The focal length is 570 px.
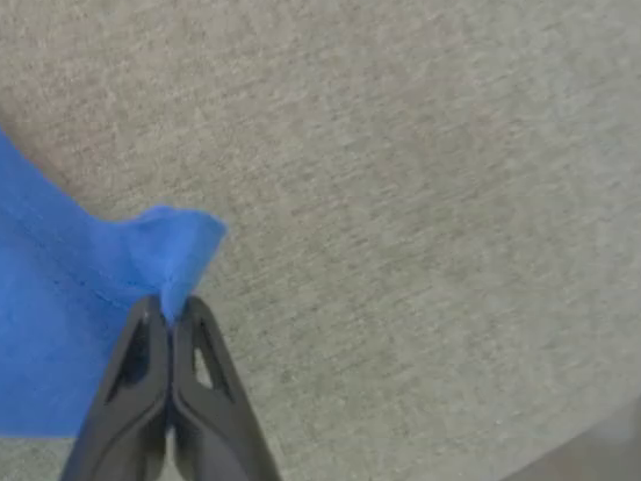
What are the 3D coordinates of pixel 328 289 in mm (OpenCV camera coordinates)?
(1, 12, 149)

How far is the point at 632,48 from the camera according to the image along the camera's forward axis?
0.618 feet

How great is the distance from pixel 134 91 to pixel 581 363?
0.137 meters

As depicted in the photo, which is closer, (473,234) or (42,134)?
(42,134)

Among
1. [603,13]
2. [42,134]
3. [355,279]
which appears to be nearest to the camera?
[42,134]

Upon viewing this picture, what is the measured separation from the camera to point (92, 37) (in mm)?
136

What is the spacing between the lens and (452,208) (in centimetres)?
16.3

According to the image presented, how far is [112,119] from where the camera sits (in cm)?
13.5

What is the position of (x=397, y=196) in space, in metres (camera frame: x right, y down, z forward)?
(0.019, -0.011, 0.158)

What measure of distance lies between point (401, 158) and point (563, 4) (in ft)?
0.231

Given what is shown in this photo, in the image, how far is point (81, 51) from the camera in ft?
0.442

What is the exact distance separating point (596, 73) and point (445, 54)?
4.6cm

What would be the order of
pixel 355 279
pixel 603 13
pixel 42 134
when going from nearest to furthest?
pixel 42 134 < pixel 355 279 < pixel 603 13

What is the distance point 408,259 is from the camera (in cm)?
15.7

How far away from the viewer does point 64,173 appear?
0.425 ft

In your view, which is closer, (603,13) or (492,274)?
(492,274)

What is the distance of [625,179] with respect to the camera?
0.596 feet

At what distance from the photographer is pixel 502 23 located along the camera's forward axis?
175mm

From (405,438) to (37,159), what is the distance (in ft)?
0.376

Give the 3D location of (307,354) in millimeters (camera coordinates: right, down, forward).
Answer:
(-4, 28, 146)

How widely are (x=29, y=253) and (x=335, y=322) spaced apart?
7.7 centimetres

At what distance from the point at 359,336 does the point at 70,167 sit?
0.274ft
